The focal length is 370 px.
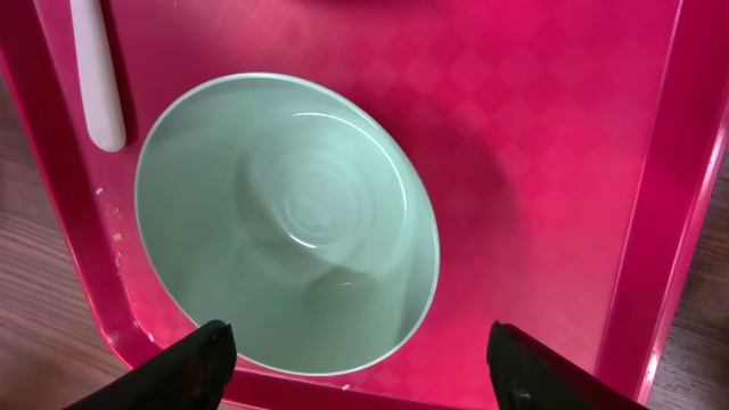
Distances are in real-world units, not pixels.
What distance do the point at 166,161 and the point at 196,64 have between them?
53mm

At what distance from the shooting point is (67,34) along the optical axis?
18.0cm

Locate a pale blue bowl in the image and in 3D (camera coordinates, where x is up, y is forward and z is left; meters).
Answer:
(285, 222), at (-0.009, 0.185, 0.038)

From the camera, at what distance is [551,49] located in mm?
132

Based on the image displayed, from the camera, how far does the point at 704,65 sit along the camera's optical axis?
0.116m

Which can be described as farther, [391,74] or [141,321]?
[141,321]

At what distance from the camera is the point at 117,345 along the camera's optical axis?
0.238m

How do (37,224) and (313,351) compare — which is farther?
(37,224)

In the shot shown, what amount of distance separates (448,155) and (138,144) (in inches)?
6.22

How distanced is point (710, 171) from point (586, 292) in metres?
0.066

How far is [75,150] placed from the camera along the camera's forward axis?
0.202m

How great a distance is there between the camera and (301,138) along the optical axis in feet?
0.543

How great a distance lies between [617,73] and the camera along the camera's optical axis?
129mm

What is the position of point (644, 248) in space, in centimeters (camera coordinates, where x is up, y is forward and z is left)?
(-1.7, 14.3, -11.1)

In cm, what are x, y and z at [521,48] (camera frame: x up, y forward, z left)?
(5.7, 13.4, -5.9)

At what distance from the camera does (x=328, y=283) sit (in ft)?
0.608

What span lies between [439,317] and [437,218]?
0.175ft

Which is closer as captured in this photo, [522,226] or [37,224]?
[522,226]
